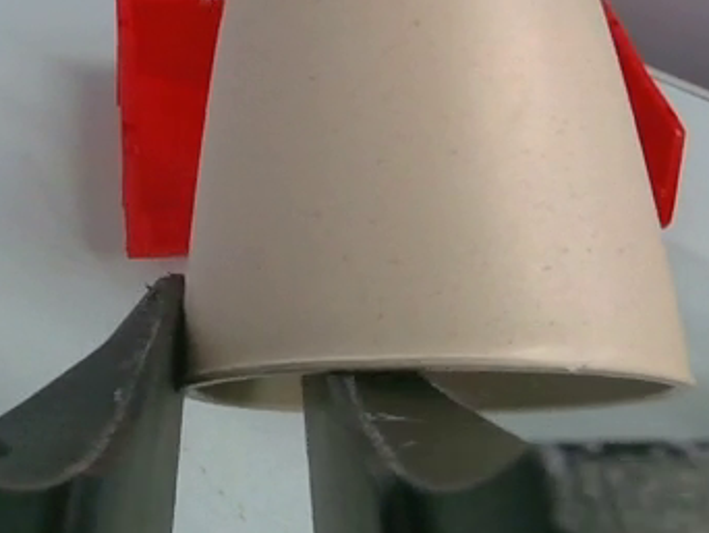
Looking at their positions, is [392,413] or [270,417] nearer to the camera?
[392,413]

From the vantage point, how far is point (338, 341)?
0.344 feet

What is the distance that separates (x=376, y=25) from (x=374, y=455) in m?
0.064

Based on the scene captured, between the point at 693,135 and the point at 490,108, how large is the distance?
0.622 meters

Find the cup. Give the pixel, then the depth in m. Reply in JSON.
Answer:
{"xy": [434, 96], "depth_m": 0.109}

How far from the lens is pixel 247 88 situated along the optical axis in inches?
4.69

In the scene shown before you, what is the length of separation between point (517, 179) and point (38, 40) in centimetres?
54.8

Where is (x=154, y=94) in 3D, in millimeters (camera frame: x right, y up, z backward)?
(-144, 124, -562)

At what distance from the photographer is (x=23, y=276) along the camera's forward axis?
47.0cm

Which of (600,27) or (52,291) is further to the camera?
(52,291)

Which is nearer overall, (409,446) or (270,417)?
(409,446)

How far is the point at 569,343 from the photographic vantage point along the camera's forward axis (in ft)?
0.350

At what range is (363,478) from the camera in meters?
0.069

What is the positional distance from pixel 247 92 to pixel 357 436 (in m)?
0.060

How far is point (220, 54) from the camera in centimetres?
12.9

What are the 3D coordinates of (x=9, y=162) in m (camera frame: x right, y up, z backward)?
(-0.228, 0.068, -0.509)

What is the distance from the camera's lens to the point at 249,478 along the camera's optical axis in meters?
0.443

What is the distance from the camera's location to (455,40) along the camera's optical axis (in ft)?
0.366
